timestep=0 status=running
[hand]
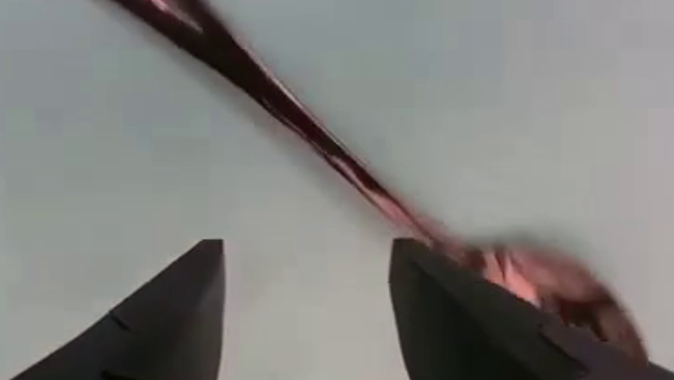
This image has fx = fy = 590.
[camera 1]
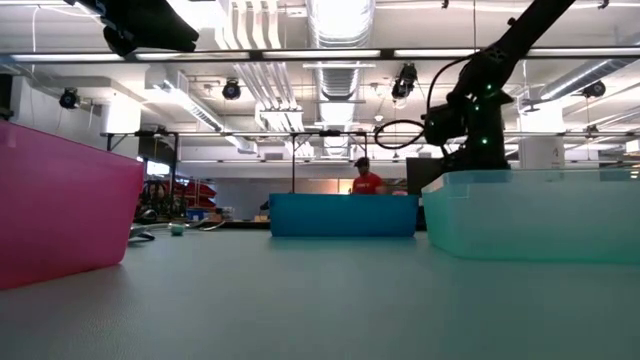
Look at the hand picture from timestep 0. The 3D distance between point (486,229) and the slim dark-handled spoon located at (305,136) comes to 0.050 meters.
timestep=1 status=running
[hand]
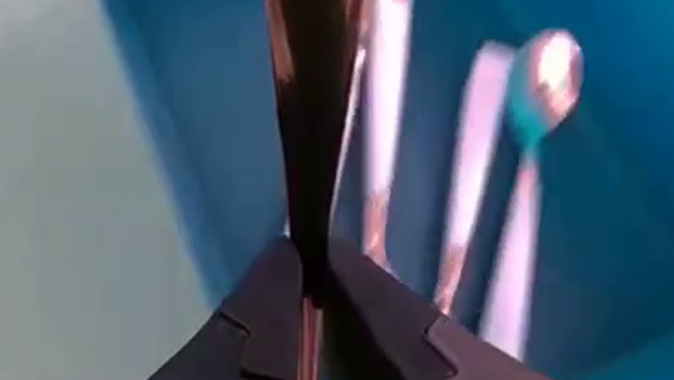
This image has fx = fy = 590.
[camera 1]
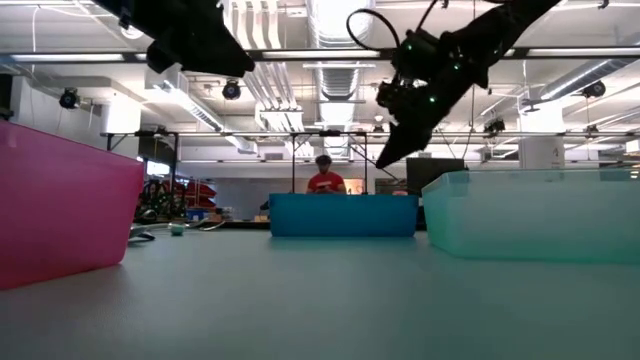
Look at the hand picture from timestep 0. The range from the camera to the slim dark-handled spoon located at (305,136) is 0.131 meters.
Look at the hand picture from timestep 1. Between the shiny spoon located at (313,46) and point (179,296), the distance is 0.151 meters.
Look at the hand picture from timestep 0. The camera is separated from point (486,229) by 0.147 meters.
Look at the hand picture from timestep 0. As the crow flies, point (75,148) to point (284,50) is 0.050 meters.
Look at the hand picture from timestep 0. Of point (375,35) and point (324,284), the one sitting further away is point (324,284).
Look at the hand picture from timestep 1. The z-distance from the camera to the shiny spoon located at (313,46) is 0.089 meters.
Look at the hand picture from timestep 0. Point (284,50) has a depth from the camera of 0.124 meters.
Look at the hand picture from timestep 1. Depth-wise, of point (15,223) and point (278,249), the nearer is point (278,249).
